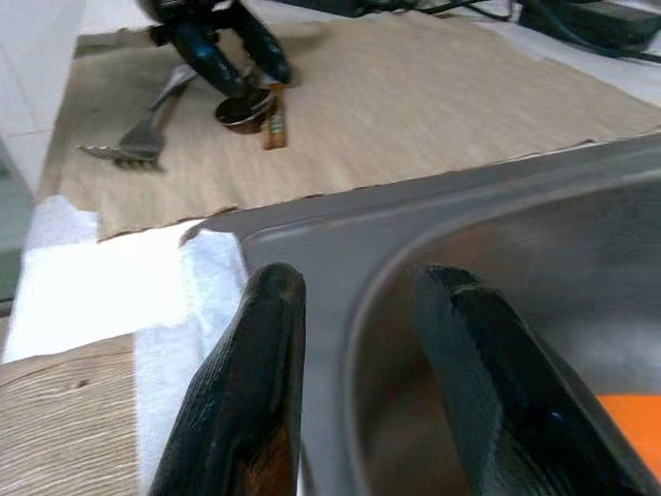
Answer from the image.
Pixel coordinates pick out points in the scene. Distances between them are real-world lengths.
how far between the spot at (382, 226) and the spot at (247, 99) 151 millimeters.
how far between the spot at (177, 331) and the spot at (432, 83) 291 millimeters.
how far between the spot at (289, 218) and the spot at (563, 72) 321 millimeters.
Tell me the distance from the camera to the spot at (113, 155). 237 millimeters.
